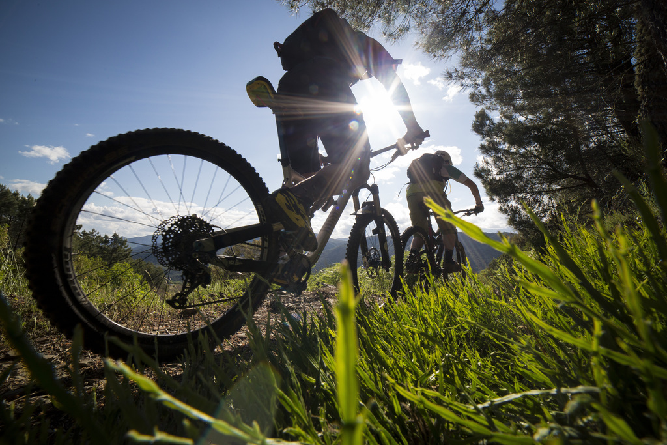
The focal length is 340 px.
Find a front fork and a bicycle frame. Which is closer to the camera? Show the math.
Front fork: at (378, 221), depth ≈ 248.9 cm
Bicycle frame: at (266, 229), depth ≈ 157.1 cm
Depths: 157.1 < 248.9
Closer: bicycle frame
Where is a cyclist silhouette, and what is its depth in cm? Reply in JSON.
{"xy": [329, 114], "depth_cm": 191.9}
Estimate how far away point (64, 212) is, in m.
1.17
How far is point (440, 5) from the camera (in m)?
3.28
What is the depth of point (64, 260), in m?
1.18
